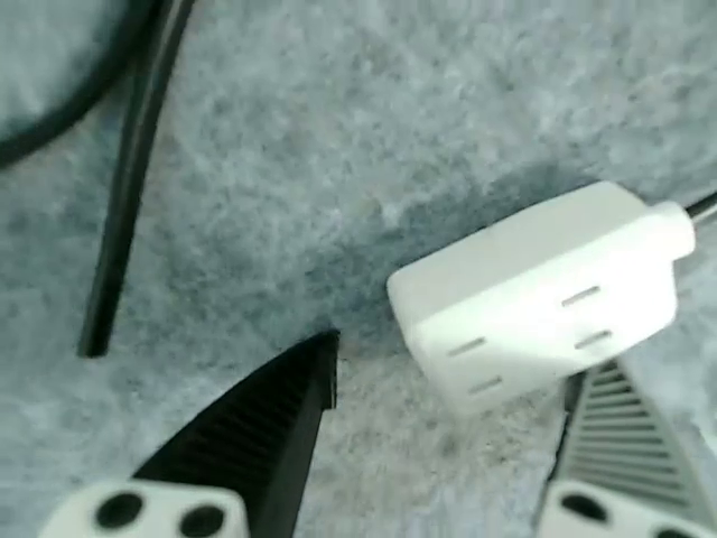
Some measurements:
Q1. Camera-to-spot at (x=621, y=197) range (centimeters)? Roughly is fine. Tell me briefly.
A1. Maybe 9 centimeters.

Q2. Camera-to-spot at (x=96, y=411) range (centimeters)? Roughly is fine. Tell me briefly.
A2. Maybe 12 centimeters.

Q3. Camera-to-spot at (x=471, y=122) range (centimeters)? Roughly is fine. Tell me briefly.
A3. Maybe 9 centimeters.

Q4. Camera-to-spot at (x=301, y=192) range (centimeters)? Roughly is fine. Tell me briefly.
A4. Maybe 9 centimeters.

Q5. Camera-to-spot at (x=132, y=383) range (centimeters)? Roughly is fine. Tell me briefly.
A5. Maybe 12 centimeters.

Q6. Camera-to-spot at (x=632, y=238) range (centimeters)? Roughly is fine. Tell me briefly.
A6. Maybe 9 centimeters.

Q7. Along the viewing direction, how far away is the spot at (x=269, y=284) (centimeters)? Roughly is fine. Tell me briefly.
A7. 10 centimeters.

